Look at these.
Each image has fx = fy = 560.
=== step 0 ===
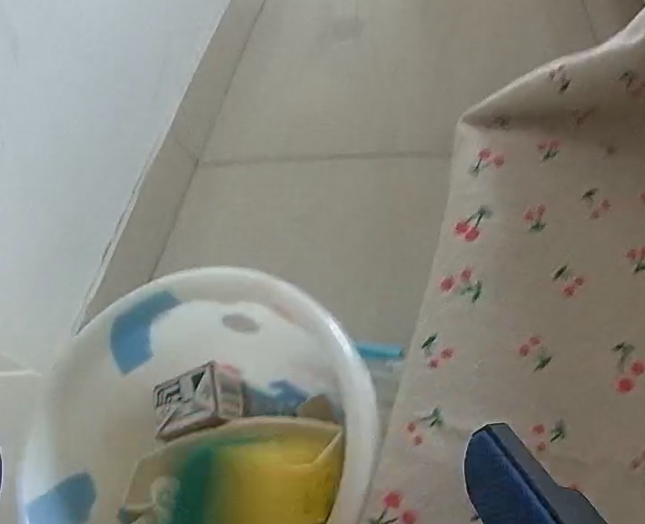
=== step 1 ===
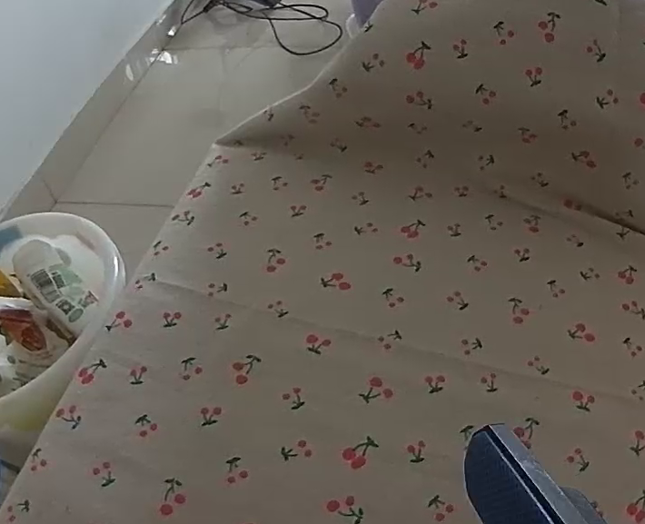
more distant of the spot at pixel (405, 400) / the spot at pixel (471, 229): the spot at pixel (471, 229)
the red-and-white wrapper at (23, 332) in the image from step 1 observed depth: 35.2 centimetres
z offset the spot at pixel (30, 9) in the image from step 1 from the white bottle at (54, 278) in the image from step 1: 36.6 centimetres
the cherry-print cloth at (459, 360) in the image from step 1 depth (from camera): 29.9 centimetres
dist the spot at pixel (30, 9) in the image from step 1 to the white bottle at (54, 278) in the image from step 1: 62.6 centimetres
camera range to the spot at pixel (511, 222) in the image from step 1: 37.1 centimetres
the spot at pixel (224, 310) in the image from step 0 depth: 29.5 centimetres
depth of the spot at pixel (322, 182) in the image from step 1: 40.0 centimetres
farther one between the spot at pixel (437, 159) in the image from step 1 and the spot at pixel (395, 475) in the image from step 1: the spot at pixel (437, 159) in the image from step 1
